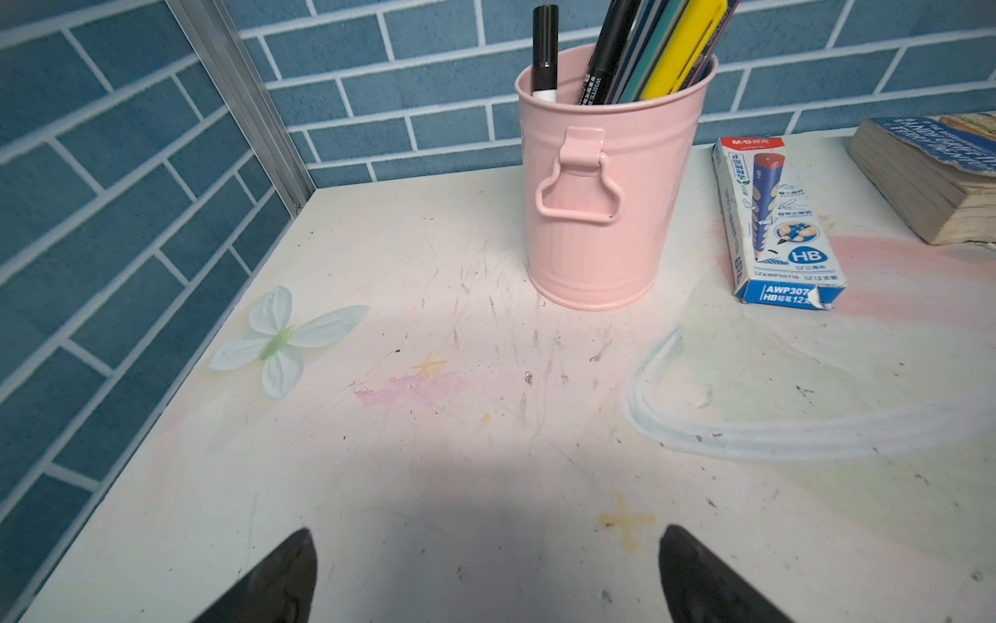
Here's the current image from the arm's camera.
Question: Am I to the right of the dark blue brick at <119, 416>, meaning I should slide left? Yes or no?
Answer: Yes.

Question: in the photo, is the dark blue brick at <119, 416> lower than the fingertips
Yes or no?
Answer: No.

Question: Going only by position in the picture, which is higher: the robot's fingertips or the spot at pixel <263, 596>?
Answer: The robot's fingertips.

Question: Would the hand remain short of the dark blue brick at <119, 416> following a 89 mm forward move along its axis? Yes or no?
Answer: Yes.

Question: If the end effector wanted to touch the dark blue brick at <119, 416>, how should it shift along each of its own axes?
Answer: 289 mm to the left; 90 mm down; 156 mm forward.

